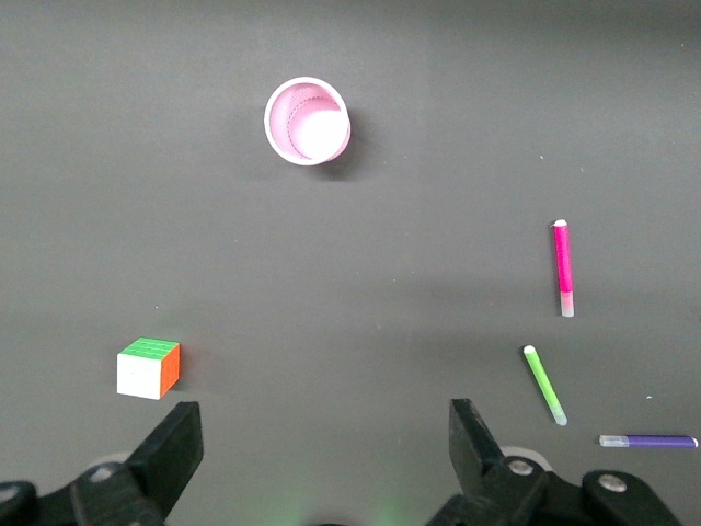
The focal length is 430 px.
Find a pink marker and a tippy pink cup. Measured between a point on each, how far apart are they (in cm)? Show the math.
Pink marker: at (561, 227), depth ≈ 54.6 cm
Tippy pink cup: at (308, 123), depth ≈ 54.2 cm
Gap across the image ≈ 35.2 cm
Depth gap = 54.6 − 54.2 = 0.4 cm
Total distance = √(gap across the image² + depth gap²) = √(35.2² + 0.4²) = 35.2 cm
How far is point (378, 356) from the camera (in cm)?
61.1
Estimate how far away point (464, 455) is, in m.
0.13
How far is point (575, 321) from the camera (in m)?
0.58
